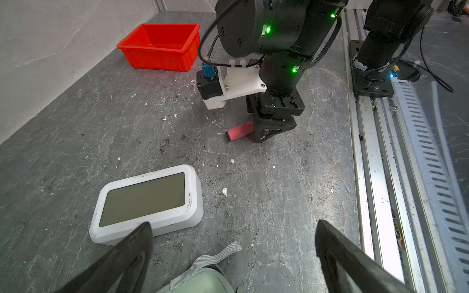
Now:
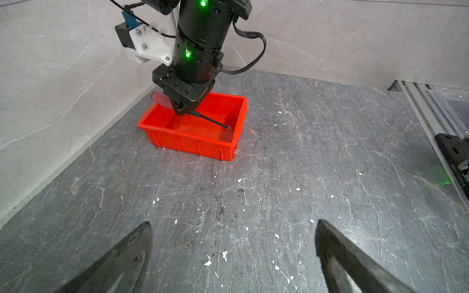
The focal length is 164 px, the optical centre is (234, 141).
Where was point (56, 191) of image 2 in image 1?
[68, 97]
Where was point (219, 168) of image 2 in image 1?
[178, 75]
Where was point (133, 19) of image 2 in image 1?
moved
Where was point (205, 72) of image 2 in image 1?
moved
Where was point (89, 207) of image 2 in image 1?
[90, 102]
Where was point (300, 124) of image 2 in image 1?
hidden
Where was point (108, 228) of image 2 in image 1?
[103, 110]
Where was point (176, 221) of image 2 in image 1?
[146, 103]
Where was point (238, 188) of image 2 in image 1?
[189, 84]
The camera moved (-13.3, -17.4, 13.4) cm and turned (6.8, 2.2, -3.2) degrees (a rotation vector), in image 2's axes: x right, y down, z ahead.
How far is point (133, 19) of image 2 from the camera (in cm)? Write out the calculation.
Same point in image 1: it moved, so can't triangulate
Estimated depth ≈ 19.4 cm
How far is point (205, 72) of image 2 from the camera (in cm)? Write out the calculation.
Same point in image 1: it moved, so can't triangulate
Estimated depth ≈ 21.6 cm
